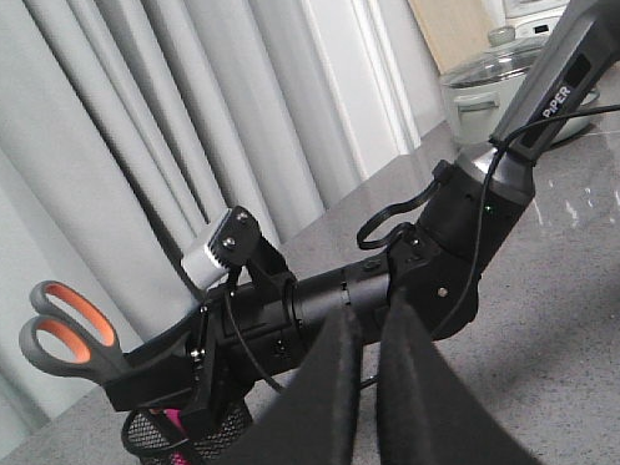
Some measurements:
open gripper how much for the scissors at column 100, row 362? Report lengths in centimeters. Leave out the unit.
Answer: 6.1
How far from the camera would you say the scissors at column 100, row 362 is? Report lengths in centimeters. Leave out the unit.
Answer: 40.4
